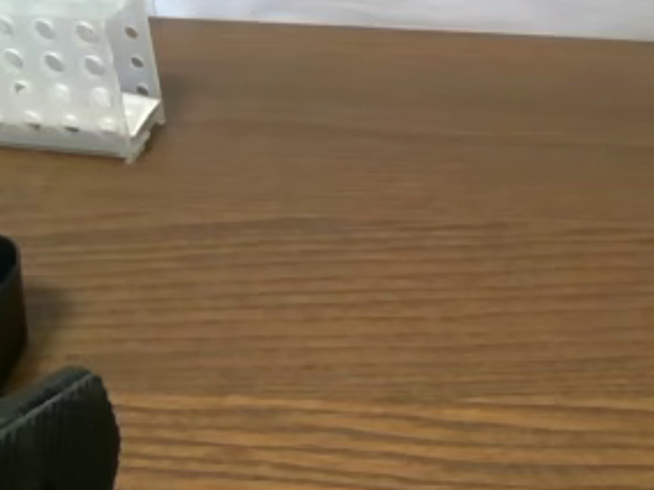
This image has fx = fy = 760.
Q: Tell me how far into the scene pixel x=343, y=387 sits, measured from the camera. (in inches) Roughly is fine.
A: 13 inches
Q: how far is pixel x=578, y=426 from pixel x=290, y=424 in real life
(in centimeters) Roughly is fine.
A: 12 centimeters
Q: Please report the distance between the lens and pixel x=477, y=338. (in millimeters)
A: 340 millimeters
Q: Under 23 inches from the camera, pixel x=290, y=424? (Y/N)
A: Y
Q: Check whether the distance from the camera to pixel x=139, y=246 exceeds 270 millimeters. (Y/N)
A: Y
